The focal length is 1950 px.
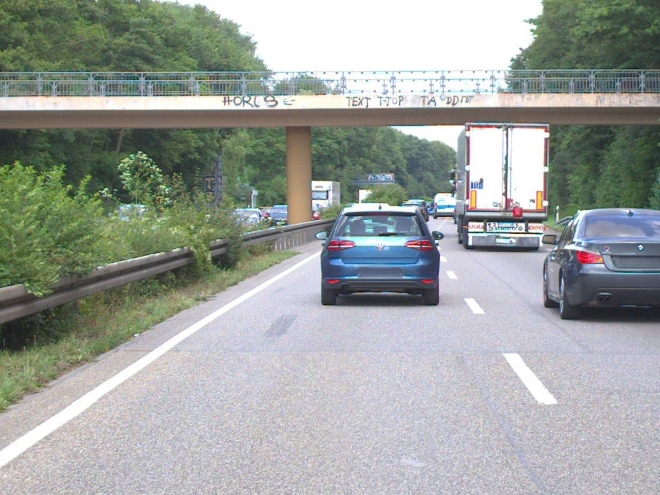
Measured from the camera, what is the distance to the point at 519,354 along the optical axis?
774 inches

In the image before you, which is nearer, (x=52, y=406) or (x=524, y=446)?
(x=524, y=446)

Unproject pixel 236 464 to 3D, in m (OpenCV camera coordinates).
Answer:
(-0.54, 1.25, 11.34)

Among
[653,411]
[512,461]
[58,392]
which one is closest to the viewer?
[512,461]

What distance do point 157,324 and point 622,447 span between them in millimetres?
11312

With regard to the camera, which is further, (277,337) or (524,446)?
(277,337)

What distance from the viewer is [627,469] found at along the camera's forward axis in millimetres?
11231

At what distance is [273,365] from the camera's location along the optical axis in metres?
18.2

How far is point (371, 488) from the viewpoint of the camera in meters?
10.6

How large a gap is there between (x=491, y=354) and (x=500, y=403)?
14.4ft

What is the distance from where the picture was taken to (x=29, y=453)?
11.8 m

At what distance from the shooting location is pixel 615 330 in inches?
919

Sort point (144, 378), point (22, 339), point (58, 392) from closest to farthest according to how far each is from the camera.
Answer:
point (58, 392)
point (144, 378)
point (22, 339)

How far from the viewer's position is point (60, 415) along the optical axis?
13.9 meters

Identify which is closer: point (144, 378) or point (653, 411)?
point (653, 411)

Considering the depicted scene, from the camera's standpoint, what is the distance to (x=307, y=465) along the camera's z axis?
11.3 m

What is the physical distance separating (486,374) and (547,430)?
436cm

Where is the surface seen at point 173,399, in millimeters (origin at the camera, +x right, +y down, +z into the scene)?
(-1208, 1160, 15080)

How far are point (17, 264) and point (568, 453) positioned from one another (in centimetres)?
742

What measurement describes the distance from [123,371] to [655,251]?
8.40 meters

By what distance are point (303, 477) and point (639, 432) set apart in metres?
3.21

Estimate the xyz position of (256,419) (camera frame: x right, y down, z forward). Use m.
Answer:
(-0.52, 1.20, 13.78)

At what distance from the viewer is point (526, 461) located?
11576 mm
